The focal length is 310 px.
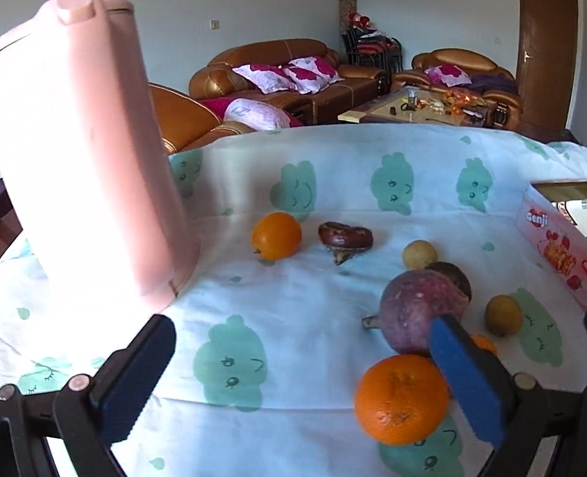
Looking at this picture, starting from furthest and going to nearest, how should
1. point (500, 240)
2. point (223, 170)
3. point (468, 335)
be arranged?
point (223, 170) > point (500, 240) > point (468, 335)

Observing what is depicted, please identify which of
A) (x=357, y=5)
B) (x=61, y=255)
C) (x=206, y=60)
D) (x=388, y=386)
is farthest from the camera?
(x=357, y=5)

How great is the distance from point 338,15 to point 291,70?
2.234 meters

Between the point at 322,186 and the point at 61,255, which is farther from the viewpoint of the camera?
the point at 322,186

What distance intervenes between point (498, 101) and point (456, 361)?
11.682 ft

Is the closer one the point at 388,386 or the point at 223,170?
the point at 388,386

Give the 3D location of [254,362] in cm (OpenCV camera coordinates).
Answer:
(-2.4, 7.5, 17.2)

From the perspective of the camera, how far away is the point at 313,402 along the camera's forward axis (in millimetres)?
149

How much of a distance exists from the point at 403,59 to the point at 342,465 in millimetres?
4726

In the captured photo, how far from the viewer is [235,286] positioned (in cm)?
22.3

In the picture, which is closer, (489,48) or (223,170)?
(223,170)

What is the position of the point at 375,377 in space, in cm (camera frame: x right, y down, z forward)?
(3.8, 6.6, 13.0)

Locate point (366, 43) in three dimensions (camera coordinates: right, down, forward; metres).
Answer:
(0.946, -2.567, 3.333)

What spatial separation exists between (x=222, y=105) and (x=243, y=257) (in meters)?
1.224

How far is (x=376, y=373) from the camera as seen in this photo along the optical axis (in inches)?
5.18

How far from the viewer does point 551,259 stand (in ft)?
0.671

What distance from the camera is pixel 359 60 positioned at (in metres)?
3.520

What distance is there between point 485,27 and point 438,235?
14.729ft

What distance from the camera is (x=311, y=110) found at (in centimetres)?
215.8

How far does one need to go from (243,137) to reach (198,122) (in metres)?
0.817

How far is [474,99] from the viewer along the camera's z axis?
197.8 cm

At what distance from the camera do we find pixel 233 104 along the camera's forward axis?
4.127 ft

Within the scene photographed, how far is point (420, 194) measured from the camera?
289mm
